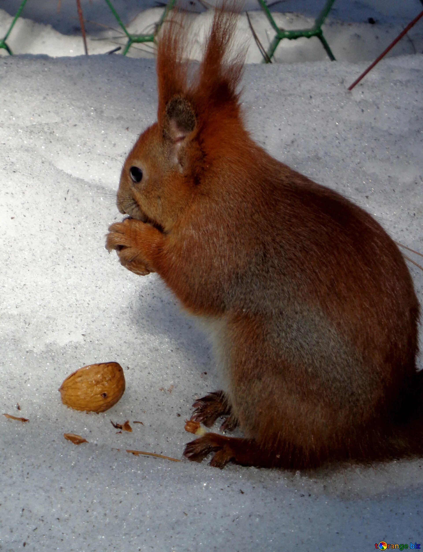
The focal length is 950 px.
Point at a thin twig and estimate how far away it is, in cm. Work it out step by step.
Pixel: (153, 455)
Edges: (126, 450), (180, 460)
Span in pixels = √((180 − 126)² + (460 − 450)²) = 55 px
Real span ≈ 2.9 cm
Depth = focal length × real span / span in pixels = 950 × 2.9 / 55 = 50.1 cm
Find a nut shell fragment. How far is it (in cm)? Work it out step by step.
Pixel: (93, 387)
Edges: (62, 398), (124, 377)
Span in pixels = √((124 − 62)² + (398 − 377)²) = 65 px
Real span ≈ 3.6 cm
Depth = focal length × real span / span in pixels = 950 × 3.6 / 65 = 52.6 cm
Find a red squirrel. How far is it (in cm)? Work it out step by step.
Pixel: (271, 278)
Edges: (159, 43), (367, 460)
Span in pixels = √((367 − 159)² + (460 − 43)²) = 466 px
Real span ≈ 24.5 cm
Depth = focal length × real span / span in pixels = 950 × 24.5 / 466 = 49.9 cm
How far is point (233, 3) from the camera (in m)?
0.49
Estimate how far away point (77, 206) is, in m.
0.65
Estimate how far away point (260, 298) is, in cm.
49.7
